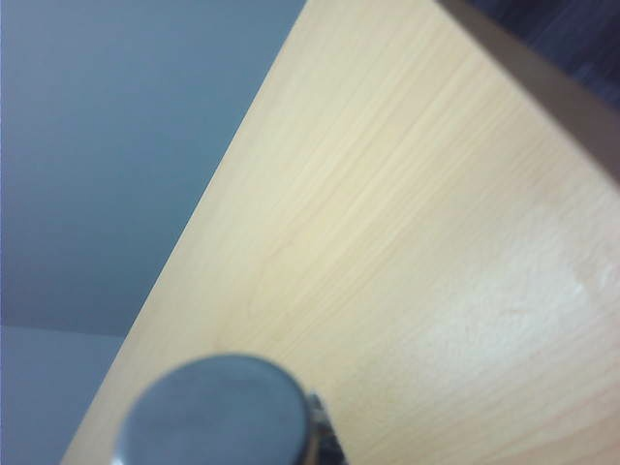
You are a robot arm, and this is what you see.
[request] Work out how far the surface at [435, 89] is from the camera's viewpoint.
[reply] 0.20 metres
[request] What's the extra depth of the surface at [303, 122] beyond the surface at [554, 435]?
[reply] 0.18 metres
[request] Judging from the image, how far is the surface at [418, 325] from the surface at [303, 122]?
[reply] 0.18 metres
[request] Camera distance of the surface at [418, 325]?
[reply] 0.17 metres
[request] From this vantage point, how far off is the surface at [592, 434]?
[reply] 0.11 metres
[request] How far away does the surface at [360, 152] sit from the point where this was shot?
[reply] 0.23 metres
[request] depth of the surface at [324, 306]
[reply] 0.23 metres
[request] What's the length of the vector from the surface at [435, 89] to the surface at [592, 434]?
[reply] 0.14 metres
